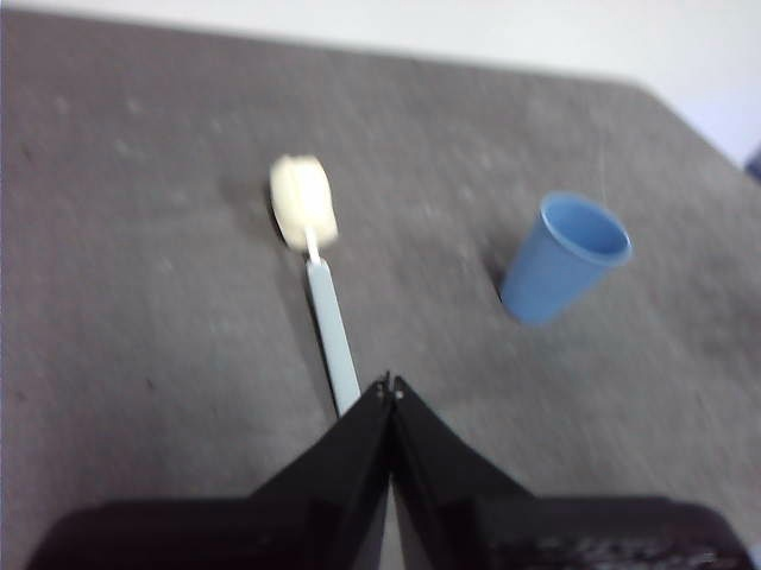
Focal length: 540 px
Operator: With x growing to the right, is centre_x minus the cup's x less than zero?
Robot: yes
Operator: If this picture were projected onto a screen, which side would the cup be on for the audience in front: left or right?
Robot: right
